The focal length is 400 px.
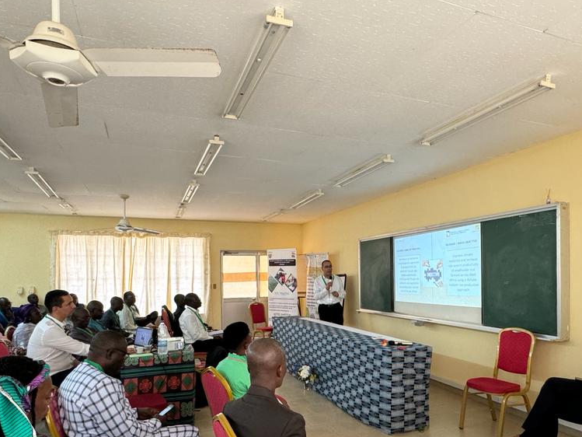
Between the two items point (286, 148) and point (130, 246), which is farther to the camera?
point (130, 246)

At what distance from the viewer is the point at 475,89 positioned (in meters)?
2.84

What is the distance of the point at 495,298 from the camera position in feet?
13.7

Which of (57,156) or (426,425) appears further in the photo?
(57,156)

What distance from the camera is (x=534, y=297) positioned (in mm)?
3740

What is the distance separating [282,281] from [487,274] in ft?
13.4

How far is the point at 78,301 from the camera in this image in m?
7.97

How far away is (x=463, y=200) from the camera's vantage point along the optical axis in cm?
488

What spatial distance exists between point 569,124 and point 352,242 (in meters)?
4.29

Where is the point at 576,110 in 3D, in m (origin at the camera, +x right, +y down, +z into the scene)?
(2.25, -0.82, 3.17)

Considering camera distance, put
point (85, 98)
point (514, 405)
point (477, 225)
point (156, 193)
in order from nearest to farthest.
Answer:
point (85, 98), point (514, 405), point (477, 225), point (156, 193)

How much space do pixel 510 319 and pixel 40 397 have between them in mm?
4142

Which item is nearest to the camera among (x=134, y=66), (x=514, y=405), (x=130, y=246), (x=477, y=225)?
(x=134, y=66)

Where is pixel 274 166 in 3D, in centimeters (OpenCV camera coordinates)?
(-18, -56, 483)

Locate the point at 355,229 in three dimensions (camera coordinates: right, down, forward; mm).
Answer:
(1214, 265, 7320)

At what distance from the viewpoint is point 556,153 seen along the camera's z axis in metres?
3.80

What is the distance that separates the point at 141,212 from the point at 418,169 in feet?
18.0

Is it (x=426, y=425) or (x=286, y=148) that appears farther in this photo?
(x=286, y=148)

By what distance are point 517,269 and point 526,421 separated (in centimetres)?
166

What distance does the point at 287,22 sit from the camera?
2.10 metres

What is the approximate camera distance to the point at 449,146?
13.3ft

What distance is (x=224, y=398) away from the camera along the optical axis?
2.23m

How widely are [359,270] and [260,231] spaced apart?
3.19 meters
